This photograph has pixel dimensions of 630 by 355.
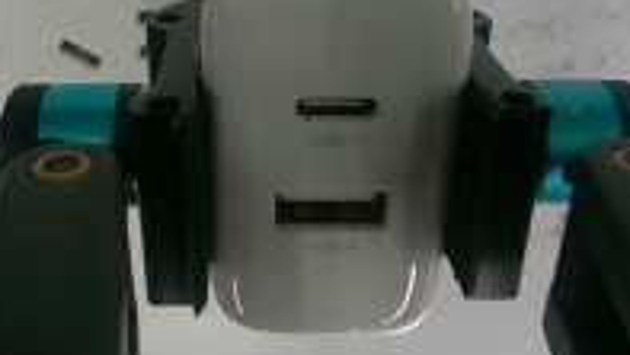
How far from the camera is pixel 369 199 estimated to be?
0.076 meters

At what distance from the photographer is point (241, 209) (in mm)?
75

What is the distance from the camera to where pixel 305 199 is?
7.5 cm

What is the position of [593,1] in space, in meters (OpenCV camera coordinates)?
(0.062, -0.040, 0.158)

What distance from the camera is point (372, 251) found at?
79mm

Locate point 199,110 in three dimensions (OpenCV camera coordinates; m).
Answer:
(-0.012, -0.007, 0.072)

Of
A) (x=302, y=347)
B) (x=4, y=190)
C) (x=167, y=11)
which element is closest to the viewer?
(x=4, y=190)

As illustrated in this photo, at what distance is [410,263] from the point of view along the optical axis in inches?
3.17

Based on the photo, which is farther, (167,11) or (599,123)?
(167,11)

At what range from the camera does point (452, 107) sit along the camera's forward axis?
0.074 meters

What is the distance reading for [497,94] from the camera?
72 millimetres

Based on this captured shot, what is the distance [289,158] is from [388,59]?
14mm

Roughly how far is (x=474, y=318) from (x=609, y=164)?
133 mm

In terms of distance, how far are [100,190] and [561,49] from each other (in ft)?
0.424

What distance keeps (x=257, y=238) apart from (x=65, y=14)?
0.064 m

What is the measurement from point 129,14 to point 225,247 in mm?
57

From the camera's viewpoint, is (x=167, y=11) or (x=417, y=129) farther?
(x=167, y=11)

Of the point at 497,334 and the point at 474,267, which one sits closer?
the point at 474,267

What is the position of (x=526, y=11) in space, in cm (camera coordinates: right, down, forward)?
(4.7, -3.7, 15.7)

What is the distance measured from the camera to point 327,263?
0.079 metres

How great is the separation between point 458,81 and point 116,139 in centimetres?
3.6

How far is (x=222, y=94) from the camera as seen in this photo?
7.1 cm

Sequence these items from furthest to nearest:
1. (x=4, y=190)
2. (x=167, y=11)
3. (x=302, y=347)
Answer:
(x=302, y=347), (x=167, y=11), (x=4, y=190)
